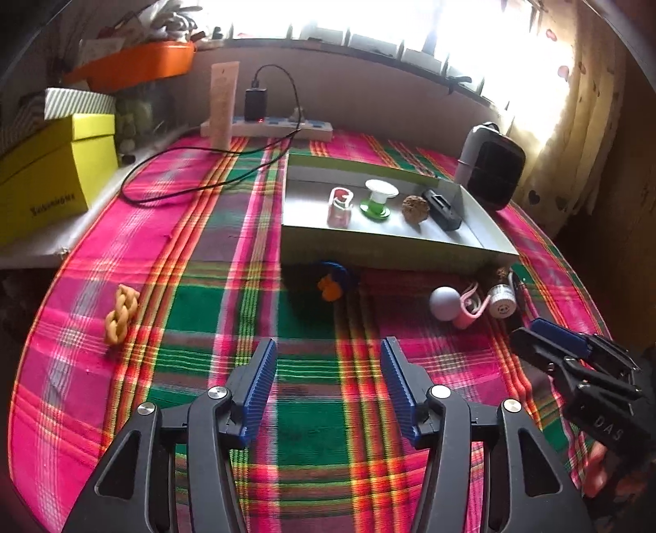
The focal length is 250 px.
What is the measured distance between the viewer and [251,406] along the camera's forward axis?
73mm

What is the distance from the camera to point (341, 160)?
0.900 feet

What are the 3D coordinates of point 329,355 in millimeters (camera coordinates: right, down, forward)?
(1, 47, 149)

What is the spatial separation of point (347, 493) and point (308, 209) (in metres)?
0.23

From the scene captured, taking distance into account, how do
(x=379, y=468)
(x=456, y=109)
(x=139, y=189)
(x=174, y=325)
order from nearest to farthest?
1. (x=379, y=468)
2. (x=174, y=325)
3. (x=139, y=189)
4. (x=456, y=109)

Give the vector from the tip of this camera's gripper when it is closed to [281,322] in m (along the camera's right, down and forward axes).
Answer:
(-0.029, -0.007, 0.028)

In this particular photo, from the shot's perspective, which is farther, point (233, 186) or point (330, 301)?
point (233, 186)

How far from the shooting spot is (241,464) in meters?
0.10

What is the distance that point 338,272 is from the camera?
0.552 feet

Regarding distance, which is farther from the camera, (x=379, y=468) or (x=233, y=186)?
(x=233, y=186)

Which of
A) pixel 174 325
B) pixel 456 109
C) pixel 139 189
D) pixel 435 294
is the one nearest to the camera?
pixel 174 325

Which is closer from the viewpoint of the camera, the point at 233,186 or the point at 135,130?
the point at 233,186

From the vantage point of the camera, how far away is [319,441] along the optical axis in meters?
0.11

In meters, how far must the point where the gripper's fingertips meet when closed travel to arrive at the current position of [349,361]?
0.03

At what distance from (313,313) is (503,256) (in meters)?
0.19

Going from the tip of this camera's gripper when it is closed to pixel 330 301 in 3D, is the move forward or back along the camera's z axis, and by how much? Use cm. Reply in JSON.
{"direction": "forward", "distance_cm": 4.6}

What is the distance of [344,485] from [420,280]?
0.17 metres

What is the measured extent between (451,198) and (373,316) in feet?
0.82

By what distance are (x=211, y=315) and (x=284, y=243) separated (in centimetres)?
7.0

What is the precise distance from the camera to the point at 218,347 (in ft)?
0.45

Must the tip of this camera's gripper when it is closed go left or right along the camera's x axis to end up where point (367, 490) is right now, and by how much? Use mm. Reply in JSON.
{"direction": "right", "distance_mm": 20}

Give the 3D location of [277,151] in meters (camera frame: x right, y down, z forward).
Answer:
(-0.080, -0.200, 0.359)

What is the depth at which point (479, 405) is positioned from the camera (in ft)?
0.22

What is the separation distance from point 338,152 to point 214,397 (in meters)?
0.41

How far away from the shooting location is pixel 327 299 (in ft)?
0.55

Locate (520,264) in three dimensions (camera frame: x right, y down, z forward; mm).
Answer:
(258, -19, 268)

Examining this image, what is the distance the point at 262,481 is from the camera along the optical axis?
0.09 meters
